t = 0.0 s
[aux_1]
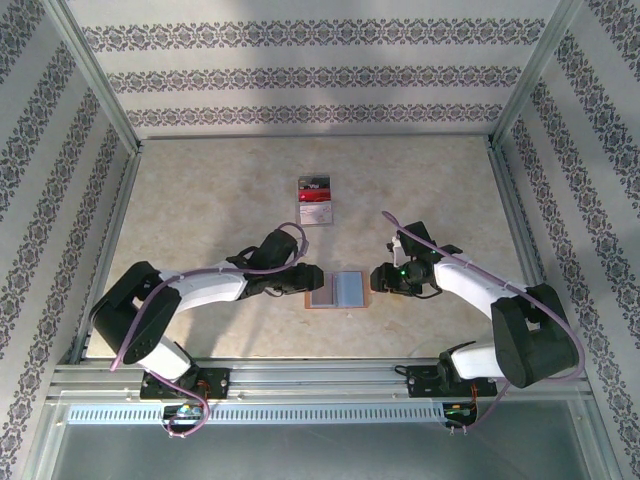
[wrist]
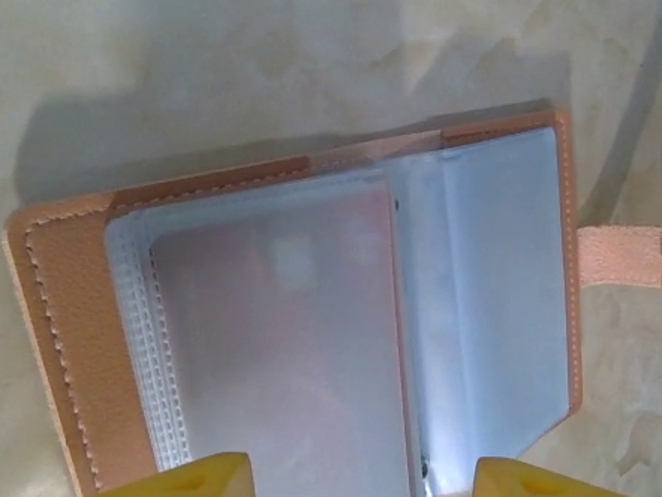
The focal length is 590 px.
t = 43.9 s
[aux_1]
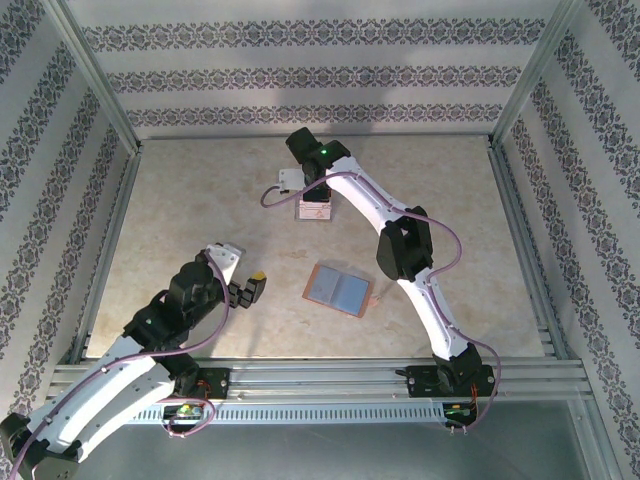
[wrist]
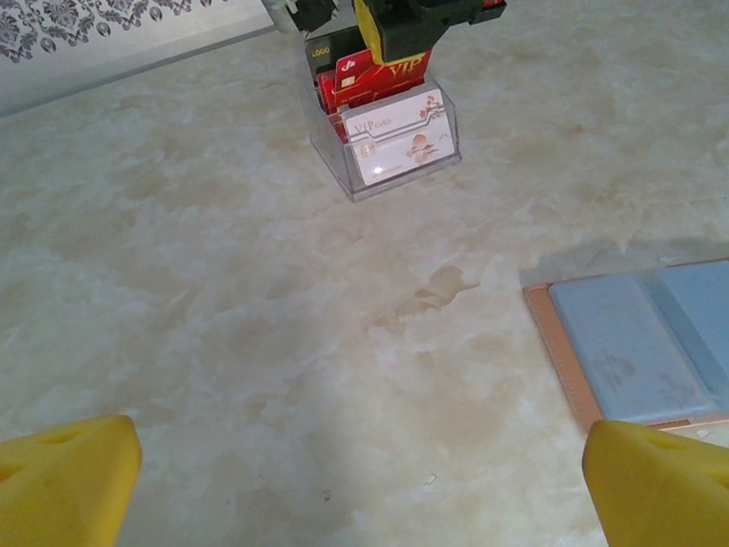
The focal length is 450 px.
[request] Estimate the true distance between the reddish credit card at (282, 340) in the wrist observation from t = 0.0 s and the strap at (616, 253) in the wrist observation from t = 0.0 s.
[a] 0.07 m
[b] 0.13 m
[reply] b
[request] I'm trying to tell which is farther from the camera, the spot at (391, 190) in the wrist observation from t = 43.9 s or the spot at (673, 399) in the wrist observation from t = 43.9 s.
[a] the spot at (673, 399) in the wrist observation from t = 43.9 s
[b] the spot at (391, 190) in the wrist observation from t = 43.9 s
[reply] b
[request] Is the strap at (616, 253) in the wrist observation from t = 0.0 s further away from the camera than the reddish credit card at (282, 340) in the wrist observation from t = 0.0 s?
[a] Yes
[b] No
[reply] a
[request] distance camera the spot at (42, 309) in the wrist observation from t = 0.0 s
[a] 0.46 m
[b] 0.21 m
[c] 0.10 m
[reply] c
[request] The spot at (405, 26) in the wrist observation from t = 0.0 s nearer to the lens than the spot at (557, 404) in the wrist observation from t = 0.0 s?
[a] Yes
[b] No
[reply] a
